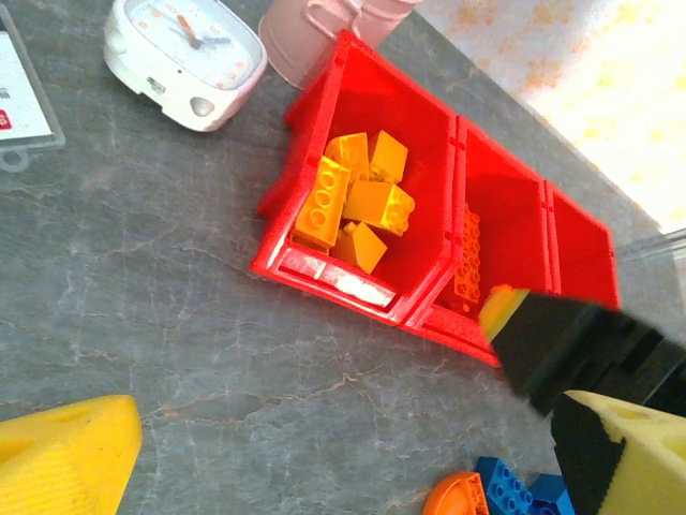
**Question:** Break down the path from the hand to the small white round clock at (188, 48) into its three gripper-frame parts.
1. right: 104 mm; down: 76 mm; forward: 238 mm 2. left: 104 mm; up: 76 mm; forward: 238 mm 3. left: 104 mm; down: 76 mm; forward: 238 mm 4. right: 104 mm; up: 76 mm; forward: 238 mm
**Answer:** 2

